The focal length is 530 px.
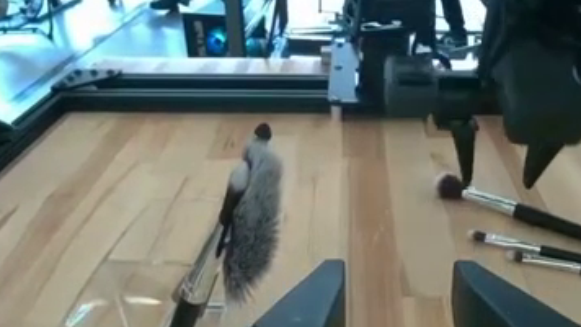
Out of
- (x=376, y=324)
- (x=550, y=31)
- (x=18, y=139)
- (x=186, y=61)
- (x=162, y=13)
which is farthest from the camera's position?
(x=162, y=13)

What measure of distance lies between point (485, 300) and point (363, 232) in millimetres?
321

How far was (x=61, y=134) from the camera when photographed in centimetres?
57.8

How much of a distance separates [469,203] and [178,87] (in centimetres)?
38.2

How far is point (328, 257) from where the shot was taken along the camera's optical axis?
0.379 meters

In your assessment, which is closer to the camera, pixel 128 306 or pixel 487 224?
pixel 128 306

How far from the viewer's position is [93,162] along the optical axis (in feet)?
1.710

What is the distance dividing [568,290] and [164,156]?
14.76 inches

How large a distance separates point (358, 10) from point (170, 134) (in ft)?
0.754

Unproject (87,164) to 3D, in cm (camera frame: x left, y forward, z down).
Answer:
(18.8, 52.2, 0.2)

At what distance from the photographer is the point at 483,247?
376 millimetres

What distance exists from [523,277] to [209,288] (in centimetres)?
22.2

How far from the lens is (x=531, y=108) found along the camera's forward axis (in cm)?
27.3

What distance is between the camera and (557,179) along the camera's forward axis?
451 millimetres

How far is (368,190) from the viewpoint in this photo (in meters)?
0.453

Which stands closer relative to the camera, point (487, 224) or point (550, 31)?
point (550, 31)

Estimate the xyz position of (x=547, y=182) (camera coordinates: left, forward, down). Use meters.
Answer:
(-0.229, 0.447, 0.016)

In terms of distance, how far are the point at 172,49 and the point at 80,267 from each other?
3.237 m

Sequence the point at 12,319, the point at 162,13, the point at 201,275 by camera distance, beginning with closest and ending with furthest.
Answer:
the point at 201,275 < the point at 12,319 < the point at 162,13

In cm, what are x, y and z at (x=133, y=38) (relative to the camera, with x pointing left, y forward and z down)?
(102.3, 369.3, -81.9)

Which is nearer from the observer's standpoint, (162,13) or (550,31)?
(550,31)

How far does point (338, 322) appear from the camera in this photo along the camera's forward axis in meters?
0.084

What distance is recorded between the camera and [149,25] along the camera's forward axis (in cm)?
394.8
